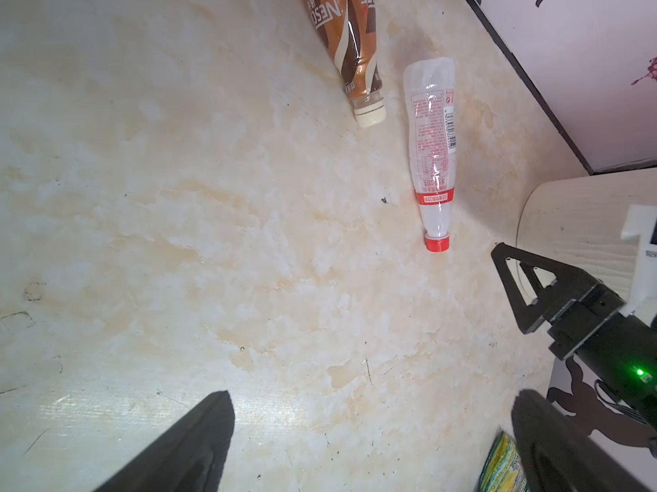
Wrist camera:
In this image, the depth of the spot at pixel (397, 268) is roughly 367 millimeters.
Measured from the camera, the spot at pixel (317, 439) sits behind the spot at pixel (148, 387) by 76 millimeters.
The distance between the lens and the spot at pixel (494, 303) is 474 millimeters.
